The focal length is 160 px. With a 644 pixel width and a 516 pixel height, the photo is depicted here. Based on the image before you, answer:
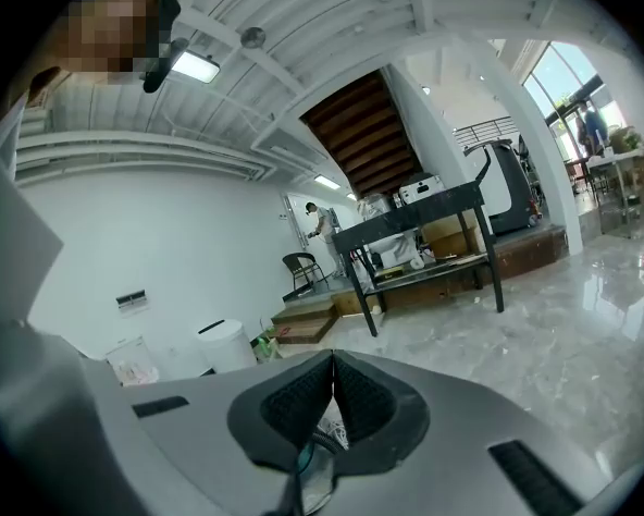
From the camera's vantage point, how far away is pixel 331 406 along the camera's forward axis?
65.6cm

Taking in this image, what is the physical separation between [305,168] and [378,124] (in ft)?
5.295

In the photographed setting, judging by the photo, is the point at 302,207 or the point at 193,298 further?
the point at 302,207

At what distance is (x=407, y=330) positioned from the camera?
106.3 cm

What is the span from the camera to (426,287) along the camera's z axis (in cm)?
133.5

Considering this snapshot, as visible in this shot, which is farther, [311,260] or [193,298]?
[311,260]

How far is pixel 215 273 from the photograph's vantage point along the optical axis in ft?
5.942

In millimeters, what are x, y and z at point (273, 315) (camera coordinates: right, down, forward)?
(-713, 825, 2277)

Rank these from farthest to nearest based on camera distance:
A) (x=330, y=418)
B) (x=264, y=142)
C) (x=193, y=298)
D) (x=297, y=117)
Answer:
(x=264, y=142), (x=297, y=117), (x=193, y=298), (x=330, y=418)

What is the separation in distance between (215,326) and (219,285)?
1.756 feet

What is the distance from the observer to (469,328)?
746 mm

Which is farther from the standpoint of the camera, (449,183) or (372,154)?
(372,154)

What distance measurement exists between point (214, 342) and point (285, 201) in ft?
9.593

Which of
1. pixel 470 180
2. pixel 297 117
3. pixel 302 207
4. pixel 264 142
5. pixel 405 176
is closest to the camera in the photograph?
pixel 470 180

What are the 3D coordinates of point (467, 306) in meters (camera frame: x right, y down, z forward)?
(1.099, 0.355, 0.952)

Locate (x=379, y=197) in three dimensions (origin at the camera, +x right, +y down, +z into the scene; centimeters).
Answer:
(85.8, -93.0, 235.4)

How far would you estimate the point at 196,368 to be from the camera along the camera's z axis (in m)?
1.216

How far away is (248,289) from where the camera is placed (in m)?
2.108

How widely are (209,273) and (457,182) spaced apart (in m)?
2.941

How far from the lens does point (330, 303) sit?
187.1cm

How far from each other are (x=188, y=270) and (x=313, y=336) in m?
1.534

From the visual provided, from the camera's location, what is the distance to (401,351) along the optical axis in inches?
34.49

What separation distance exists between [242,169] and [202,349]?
2653 mm
